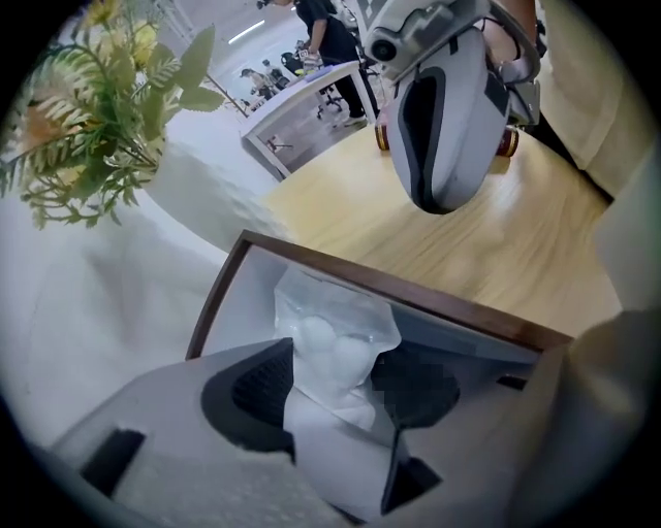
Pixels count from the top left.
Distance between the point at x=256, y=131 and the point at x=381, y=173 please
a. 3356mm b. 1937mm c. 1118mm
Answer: c
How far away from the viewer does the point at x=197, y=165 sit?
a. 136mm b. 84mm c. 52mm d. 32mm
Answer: b
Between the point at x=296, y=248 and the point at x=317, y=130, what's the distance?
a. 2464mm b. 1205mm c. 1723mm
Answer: a
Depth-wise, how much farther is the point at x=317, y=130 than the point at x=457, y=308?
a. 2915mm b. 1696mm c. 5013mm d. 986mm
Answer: b
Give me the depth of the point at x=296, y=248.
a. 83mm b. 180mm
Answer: a
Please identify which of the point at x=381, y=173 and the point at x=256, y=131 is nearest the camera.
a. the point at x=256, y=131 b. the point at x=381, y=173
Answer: b
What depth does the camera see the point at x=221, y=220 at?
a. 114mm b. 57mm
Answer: a
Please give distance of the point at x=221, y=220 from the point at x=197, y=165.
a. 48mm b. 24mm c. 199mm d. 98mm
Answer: a
